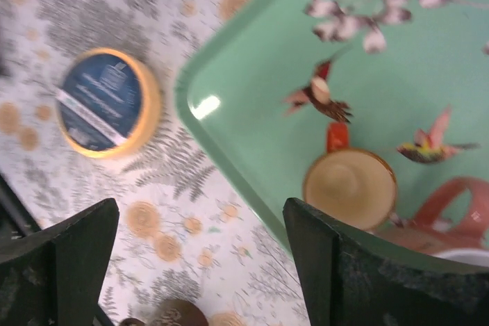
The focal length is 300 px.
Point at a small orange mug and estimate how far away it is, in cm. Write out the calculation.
Location: (349, 188)
Opposite edges: (316, 159), (395, 198)
Size in the image = sqrt((395 - 316)^2 + (198 - 159)^2) = 88 px
Physical size: about 6.1 cm
Depth = focal length * physical size / size in the image = 300 * 6.1 / 88 = 20.8 cm
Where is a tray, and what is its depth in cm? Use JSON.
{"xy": [252, 101], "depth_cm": 28.9}
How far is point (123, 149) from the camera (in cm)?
29.2
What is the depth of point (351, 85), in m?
0.264
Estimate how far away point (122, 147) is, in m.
0.288
